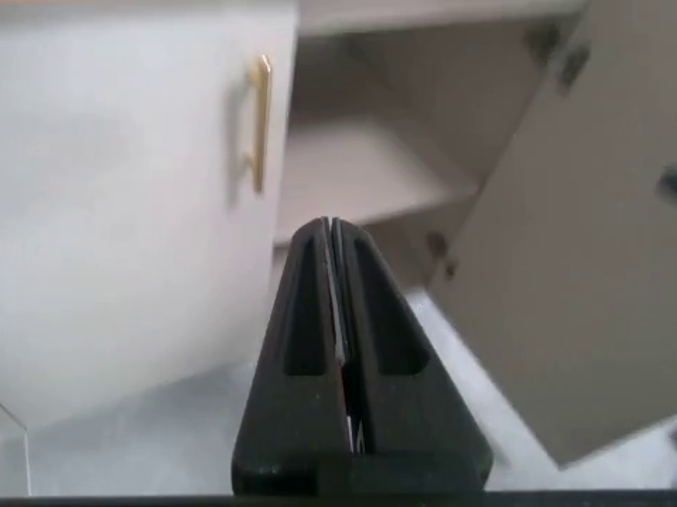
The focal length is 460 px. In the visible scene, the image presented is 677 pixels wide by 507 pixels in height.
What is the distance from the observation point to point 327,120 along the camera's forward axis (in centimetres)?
78.5

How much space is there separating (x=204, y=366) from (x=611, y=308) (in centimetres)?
60.3

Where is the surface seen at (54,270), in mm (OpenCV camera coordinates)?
(-288, 17, 439)

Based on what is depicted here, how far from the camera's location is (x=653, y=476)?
96.1 cm

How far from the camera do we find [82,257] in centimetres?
44.2

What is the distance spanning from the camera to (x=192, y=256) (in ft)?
1.70

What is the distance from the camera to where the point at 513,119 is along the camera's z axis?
0.65 meters

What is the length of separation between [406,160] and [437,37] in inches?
7.82

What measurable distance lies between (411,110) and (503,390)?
1.738 feet

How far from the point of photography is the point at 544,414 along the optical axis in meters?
0.79

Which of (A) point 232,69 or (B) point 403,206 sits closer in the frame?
(A) point 232,69

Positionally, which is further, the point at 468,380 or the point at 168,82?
the point at 468,380

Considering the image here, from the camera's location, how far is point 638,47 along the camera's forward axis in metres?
0.50

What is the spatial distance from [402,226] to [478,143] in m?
0.27

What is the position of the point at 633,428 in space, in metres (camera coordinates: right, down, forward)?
(0.405, 0.242, 0.665)

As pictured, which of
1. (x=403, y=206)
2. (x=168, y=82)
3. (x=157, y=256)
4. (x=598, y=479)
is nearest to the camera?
(x=168, y=82)

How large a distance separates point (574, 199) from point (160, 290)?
53.2 centimetres

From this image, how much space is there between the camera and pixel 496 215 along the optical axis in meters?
0.72

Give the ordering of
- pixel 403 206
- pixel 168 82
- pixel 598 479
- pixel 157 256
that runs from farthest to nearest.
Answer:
pixel 598 479, pixel 403 206, pixel 157 256, pixel 168 82

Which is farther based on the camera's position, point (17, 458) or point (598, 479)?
point (598, 479)

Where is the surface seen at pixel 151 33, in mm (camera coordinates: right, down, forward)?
(-129, -153, 307)

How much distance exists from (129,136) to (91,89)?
53 millimetres

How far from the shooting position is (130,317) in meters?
0.55
